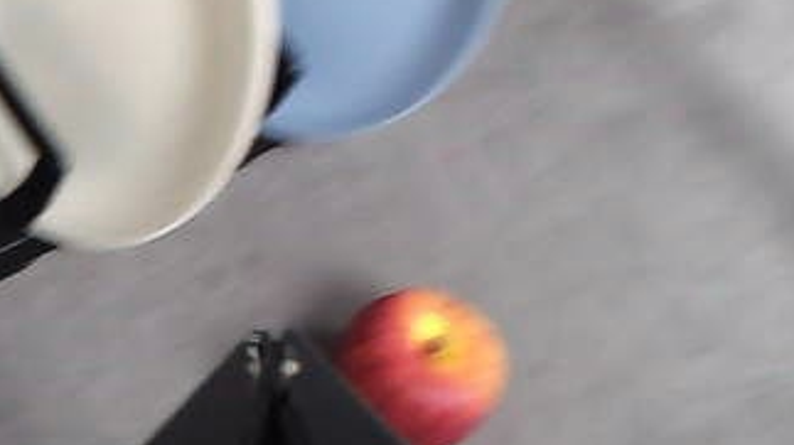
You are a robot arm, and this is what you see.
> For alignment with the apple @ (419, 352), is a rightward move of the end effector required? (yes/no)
yes
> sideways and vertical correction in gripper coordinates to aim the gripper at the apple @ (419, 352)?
right by 6.3 centimetres; down by 17.9 centimetres
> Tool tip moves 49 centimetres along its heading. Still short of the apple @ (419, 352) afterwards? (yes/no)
no
